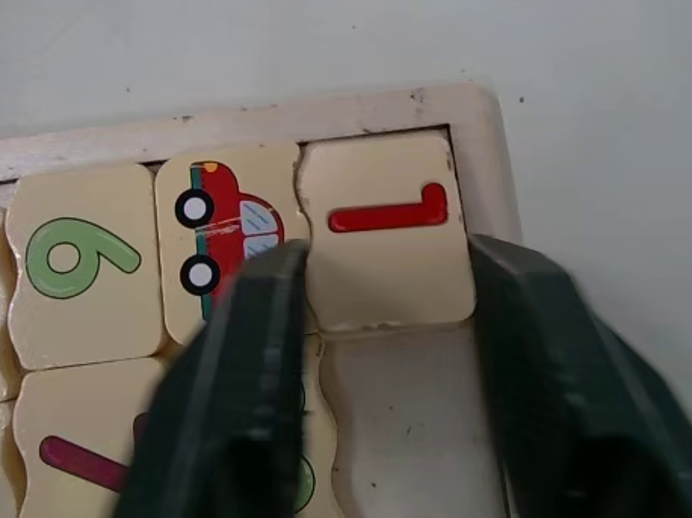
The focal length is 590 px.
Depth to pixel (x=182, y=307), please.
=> 10.7 cm.
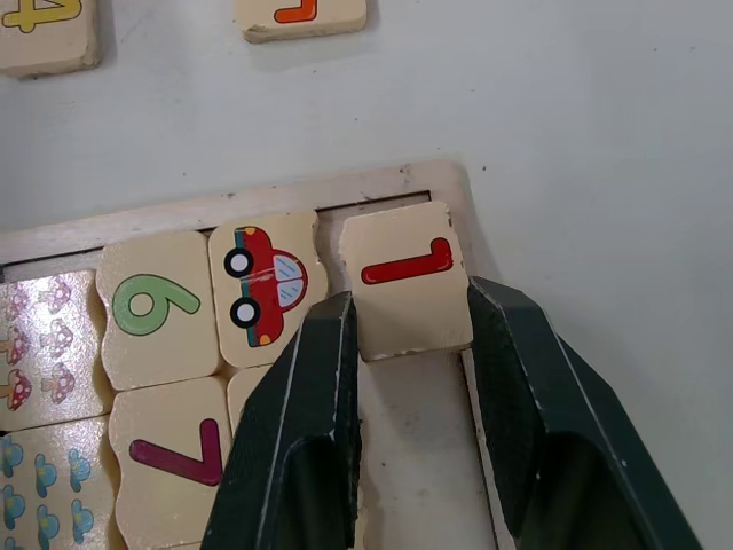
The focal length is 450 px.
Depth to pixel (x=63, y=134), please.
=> 12.0 cm.
